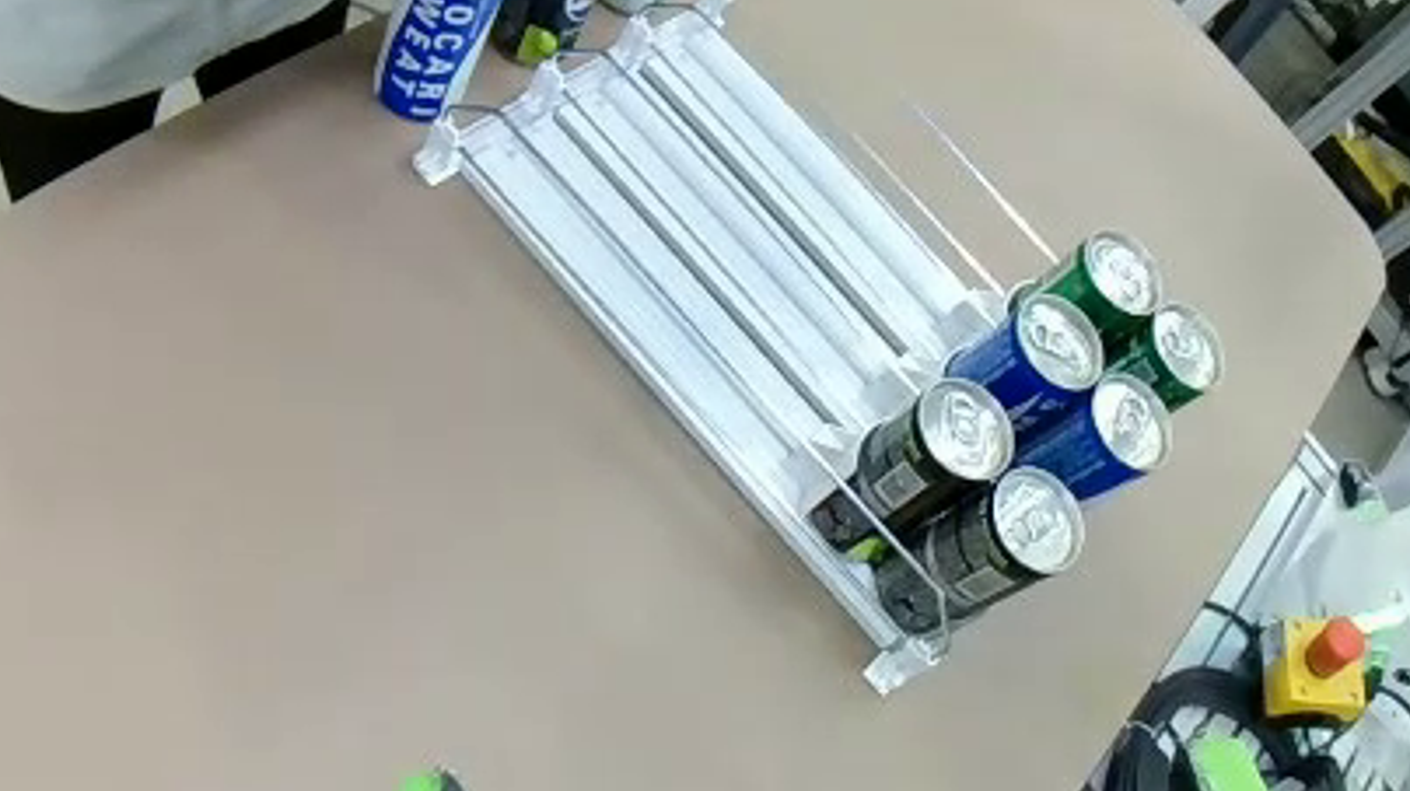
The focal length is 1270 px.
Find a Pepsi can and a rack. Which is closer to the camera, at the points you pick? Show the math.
Pepsi can: pixel (1033, 362), depth ≈ 59.3 cm
Rack: pixel (753, 271), depth ≈ 71.8 cm
Depths: 59.3 < 71.8
Closer to the camera: Pepsi can
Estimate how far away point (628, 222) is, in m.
0.69
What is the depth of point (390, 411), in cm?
60.1
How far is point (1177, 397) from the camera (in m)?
0.64
